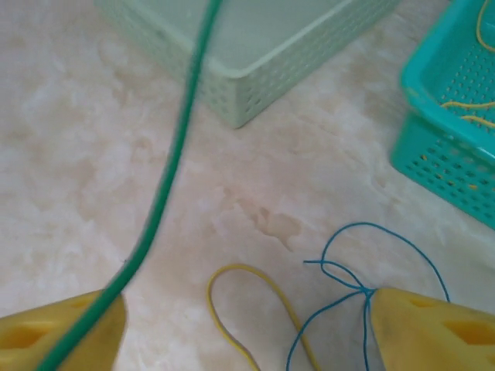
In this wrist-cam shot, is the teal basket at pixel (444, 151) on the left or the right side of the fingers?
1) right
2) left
1) right
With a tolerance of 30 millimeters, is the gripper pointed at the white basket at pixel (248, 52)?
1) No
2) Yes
1) No
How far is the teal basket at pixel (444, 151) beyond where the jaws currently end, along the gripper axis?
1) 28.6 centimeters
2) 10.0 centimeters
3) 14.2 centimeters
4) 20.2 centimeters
3) 14.2 centimeters
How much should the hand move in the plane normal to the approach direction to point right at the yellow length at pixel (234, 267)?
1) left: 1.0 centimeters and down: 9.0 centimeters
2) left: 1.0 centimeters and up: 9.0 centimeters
1) left: 1.0 centimeters and down: 9.0 centimeters
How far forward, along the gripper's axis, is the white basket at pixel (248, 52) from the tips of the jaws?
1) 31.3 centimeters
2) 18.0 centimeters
1) 31.3 centimeters
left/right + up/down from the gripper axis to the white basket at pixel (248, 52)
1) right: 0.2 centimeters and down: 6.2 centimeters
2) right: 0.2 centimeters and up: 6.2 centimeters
2) right: 0.2 centimeters and up: 6.2 centimeters
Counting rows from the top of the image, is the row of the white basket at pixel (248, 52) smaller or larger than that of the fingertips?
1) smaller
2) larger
1) smaller
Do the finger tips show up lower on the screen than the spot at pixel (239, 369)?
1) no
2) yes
1) no
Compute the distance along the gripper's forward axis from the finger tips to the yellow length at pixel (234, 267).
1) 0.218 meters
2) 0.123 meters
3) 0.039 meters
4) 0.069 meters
2) 0.123 meters
